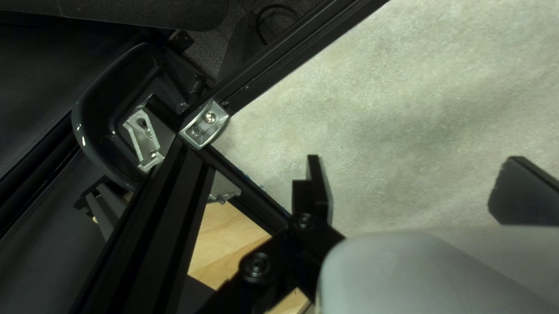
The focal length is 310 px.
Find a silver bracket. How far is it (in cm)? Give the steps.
Location: (204, 123)
Edge pixels: (186, 140), (221, 107)
Apparent span = √((221 - 186)² + (140 - 107)²) = 48 px
Actual span ≈ 3.4 cm
Distance = focal length × actual span / apparent span = 310 × 3.4 / 48 = 22.0 cm
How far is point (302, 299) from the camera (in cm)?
40.5
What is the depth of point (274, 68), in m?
0.210
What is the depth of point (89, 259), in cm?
48.3
